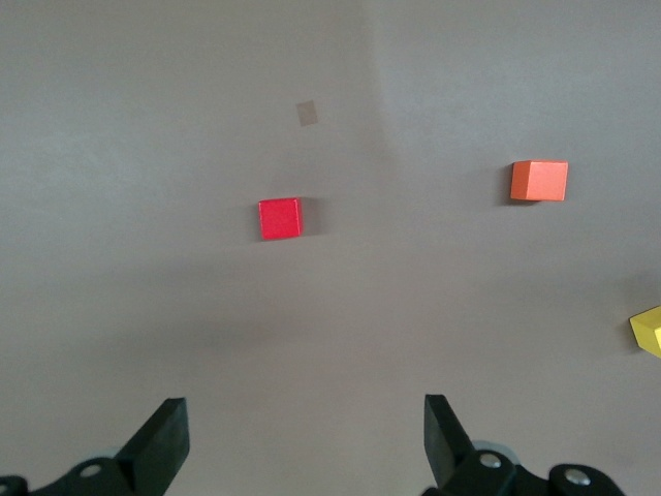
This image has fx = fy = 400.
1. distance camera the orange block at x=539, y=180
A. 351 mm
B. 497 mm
B
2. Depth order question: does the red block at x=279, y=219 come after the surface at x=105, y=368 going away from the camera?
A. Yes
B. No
B
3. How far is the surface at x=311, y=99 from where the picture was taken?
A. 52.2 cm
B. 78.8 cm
A
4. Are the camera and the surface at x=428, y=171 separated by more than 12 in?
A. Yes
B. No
A
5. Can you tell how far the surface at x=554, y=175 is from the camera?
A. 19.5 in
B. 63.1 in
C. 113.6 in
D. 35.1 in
A
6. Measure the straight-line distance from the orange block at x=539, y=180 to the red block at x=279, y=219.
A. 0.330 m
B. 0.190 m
A
